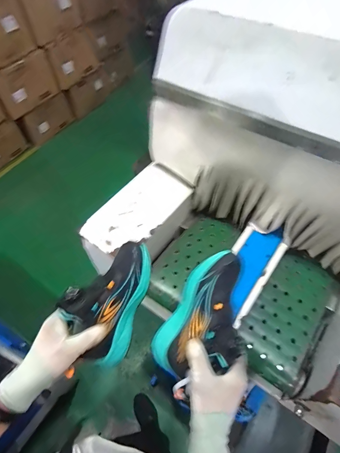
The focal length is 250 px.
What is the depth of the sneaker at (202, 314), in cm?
41.7
